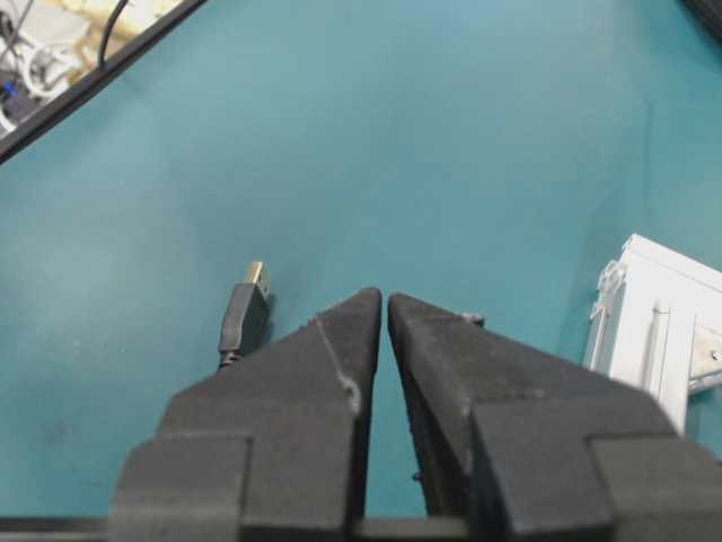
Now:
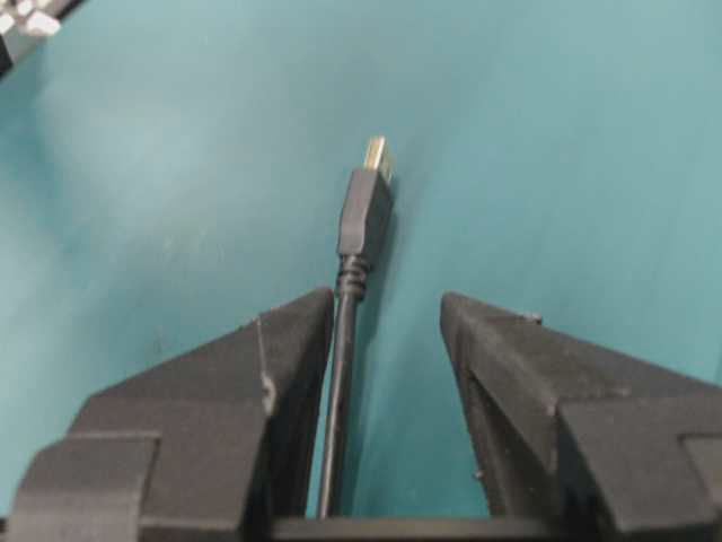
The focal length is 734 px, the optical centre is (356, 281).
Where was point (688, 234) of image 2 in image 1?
hidden
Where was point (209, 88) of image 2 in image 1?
[120, 222]
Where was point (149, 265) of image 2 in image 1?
[57, 361]
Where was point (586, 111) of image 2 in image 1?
[430, 246]
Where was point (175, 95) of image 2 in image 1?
[90, 226]
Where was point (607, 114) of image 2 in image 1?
[447, 249]
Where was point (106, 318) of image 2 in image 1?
[16, 404]
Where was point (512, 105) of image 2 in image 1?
[371, 241]
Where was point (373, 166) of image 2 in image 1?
[252, 281]
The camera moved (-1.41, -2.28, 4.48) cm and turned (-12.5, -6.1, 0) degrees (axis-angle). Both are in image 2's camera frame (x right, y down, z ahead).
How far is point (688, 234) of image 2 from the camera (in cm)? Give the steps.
Match in image 1: hidden, so can't triangulate
Estimated depth ≈ 22.6 cm
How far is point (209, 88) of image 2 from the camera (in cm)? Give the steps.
Match in image 1: (120, 222)
Lens distortion: small
Corrected for the turn = (120, 222) rotated by (12.5, 6.1, 0) degrees = (196, 59)
Disparity in y = 59 - 88 = -29 px
Pixels from centre = 59 - 281 = -222 px
Depth = (focal length * move down - pixels from centre * move ahead) / disparity = (734 * (-2.28) - (-222) * 4.48) / (-29) = (-1673.52 - (-994.56)) / (-29) = -678.96 / (-29) = 23.4 cm
